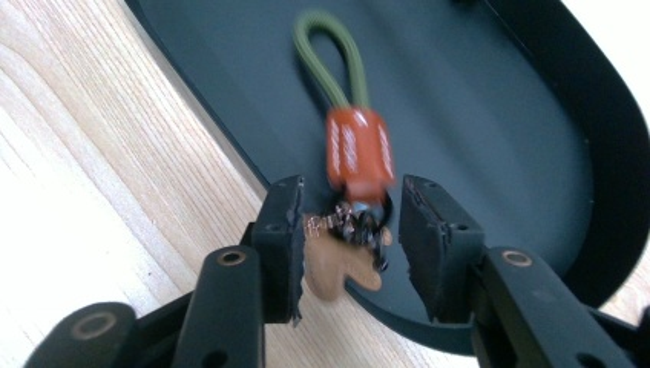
The direct distance between the dark oval tray at (492, 115) and the point at (541, 273) works out to 5.0in.
The actual distance between the point at (327, 249) and the point at (106, 112) is close to 5.0in.
Measured point to point, the point at (287, 351) and the point at (216, 204) are 3.0in apart.
Between the point at (327, 249) and the dark oval tray at (492, 115), the one more in the foreground is the point at (327, 249).
The point at (146, 132) appears at a camera distance of 6.4in.
The point at (541, 273) has a depth from the camera of 2.5in.
The point at (106, 112) sits 6.4in from the camera.
The z-distance from the camera to the point at (216, 204) is 6.3in.
